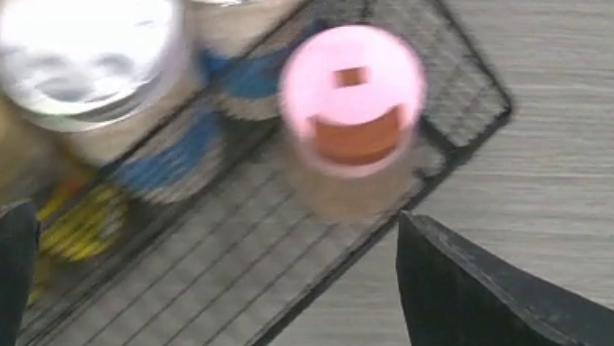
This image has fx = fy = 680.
Input: how wide would u say the pink-capped jar is
Output: 45 mm
Input: What depth does the camera see the pink-capped jar at?
Output: 230 mm
